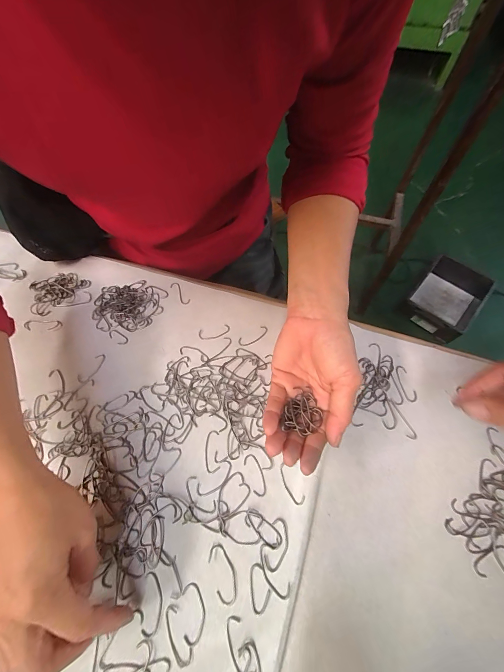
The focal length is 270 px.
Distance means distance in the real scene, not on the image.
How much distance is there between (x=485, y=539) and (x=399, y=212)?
3.506 ft

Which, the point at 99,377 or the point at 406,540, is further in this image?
the point at 99,377

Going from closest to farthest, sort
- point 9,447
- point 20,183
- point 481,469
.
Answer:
point 9,447 < point 481,469 < point 20,183

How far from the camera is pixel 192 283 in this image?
13.90 inches

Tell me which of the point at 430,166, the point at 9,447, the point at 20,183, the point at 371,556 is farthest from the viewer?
the point at 430,166

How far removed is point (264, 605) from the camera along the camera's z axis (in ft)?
0.708

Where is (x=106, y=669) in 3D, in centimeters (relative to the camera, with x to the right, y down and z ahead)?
(-10.9, 24.9, 20.4)

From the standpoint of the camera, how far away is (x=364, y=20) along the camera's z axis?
0.534 feet

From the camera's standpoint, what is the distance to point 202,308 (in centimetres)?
33.7

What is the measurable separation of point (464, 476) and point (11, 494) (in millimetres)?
364

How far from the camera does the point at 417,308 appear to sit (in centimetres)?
114.8

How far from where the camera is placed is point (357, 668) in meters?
0.201

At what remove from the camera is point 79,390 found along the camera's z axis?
29.8 cm

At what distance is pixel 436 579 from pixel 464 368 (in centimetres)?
19.9

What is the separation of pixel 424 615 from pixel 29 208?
55.9 cm

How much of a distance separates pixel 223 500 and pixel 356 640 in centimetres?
14.1

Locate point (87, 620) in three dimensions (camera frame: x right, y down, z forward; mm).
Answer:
(-108, 187, 180)

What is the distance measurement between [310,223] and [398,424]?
21.8 centimetres

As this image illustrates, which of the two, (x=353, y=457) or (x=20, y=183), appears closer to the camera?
(x=353, y=457)

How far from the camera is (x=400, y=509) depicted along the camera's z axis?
0.241m

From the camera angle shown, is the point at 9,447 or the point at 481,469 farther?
the point at 481,469

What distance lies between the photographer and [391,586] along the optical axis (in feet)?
0.726

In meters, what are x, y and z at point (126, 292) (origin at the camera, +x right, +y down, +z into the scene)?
(-0.160, -0.056, 0.351)
